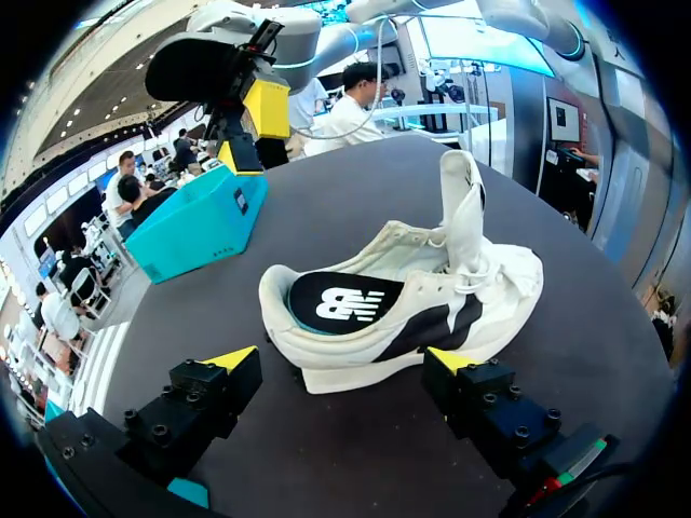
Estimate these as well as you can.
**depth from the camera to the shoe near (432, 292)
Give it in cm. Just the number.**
13.6

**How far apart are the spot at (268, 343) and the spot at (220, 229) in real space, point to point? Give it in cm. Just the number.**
25.4

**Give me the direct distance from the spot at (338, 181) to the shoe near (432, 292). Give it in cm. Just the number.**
51.9

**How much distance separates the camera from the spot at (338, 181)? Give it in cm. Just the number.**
59.0

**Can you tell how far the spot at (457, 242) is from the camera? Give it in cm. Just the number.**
13.3

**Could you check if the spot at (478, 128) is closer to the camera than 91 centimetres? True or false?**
False.

